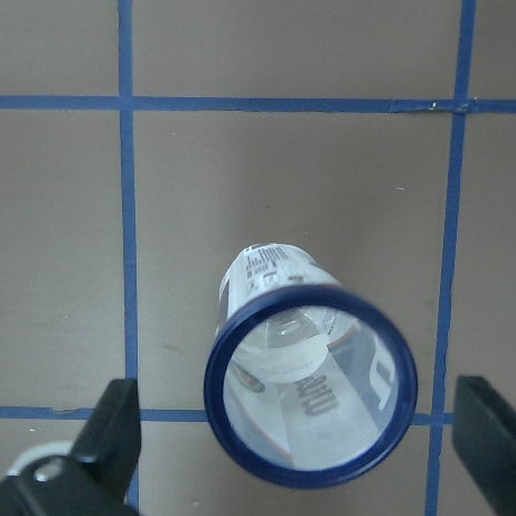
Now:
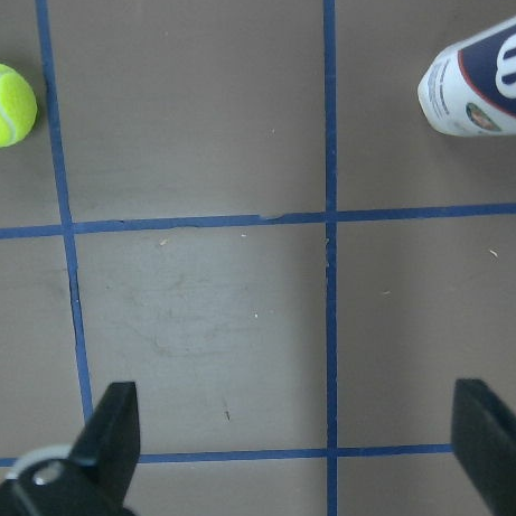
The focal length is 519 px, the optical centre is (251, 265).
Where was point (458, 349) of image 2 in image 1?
out of view
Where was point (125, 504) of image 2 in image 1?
out of view
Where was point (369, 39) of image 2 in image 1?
[178, 224]
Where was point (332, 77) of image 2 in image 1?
[137, 262]
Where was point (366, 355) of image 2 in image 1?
out of view
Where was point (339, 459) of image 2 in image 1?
out of view
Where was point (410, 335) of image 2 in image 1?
out of view
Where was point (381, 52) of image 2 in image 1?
[191, 237]
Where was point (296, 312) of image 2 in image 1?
out of view
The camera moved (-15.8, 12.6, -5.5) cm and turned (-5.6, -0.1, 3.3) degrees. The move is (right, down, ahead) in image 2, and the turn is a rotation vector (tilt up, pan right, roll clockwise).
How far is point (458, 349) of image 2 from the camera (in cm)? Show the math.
In image 1: out of view, so can't triangulate
Depth by eye: about 49.3 cm
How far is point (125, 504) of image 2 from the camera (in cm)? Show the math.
In image 1: out of view, so can't triangulate
Depth by eye: about 52.9 cm
